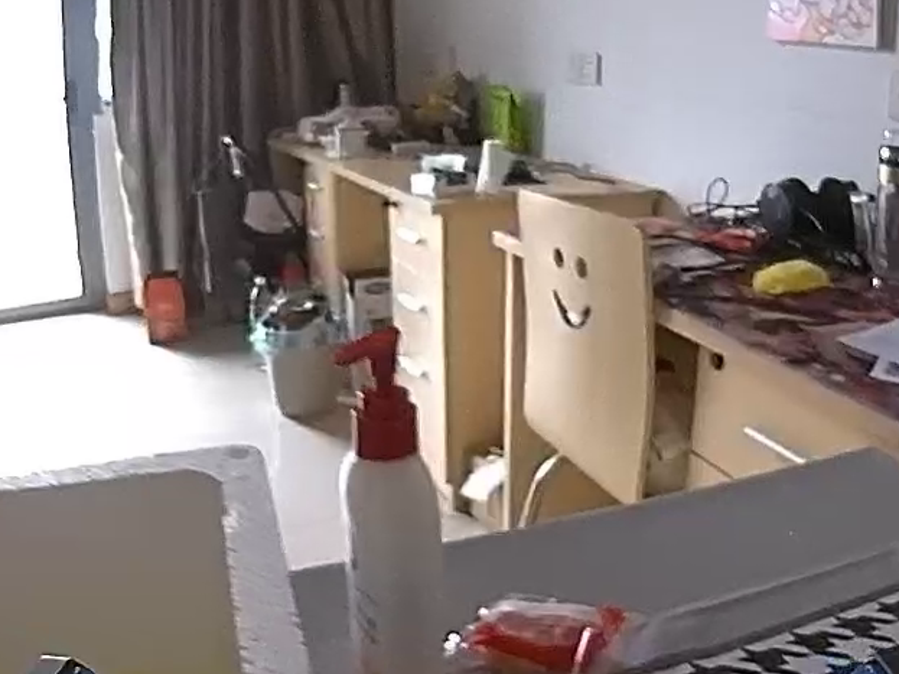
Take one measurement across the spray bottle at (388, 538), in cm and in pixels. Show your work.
Real size ≈ 3.8 cm
Opposite edges: (346, 542), (440, 534)
Size in pixels = √((440 - 346)² + (542 - 534)²) = 94 px
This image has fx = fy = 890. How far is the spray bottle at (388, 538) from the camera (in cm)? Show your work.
Depth = focal length · real size / size in pixels = 890 · 3.8 / 94 = 36.0 cm
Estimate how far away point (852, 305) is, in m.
1.062
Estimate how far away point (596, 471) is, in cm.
128.1
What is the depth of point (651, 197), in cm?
191.8
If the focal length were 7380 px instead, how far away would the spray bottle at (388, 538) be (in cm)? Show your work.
Depth = focal length · real size / size in pixels = 7380 · 3.8 / 94 = 298.3 cm
